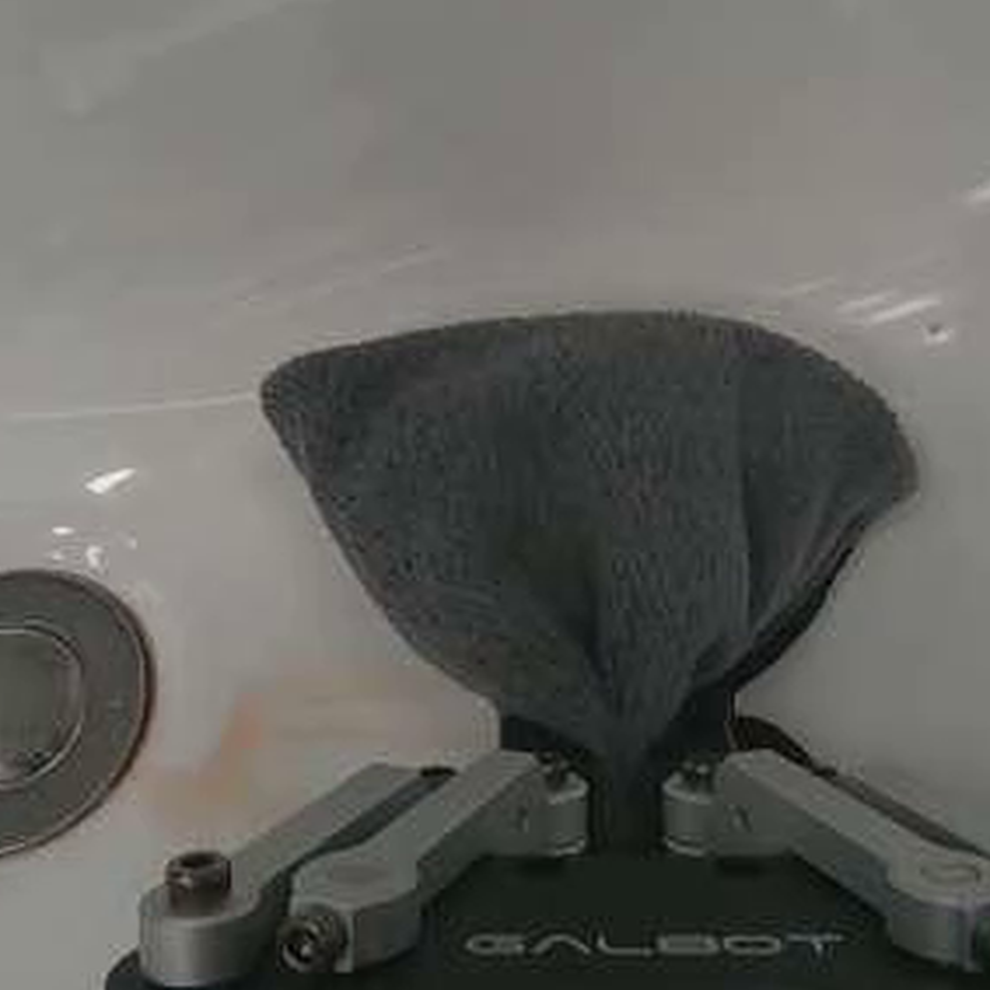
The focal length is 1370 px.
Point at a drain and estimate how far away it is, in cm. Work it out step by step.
Pixel: (8, 708)
Edges: (5, 575), (5, 851)
Size in pixels = 851 - 575 = 276 px
Physical size ≈ 5.6 cm
Distance = focal length · physical size / size in pixels = 1370 · 5.6 / 276 = 27.8 cm
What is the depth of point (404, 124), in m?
0.236
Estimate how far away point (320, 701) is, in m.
0.270
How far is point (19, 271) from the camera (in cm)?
26.5
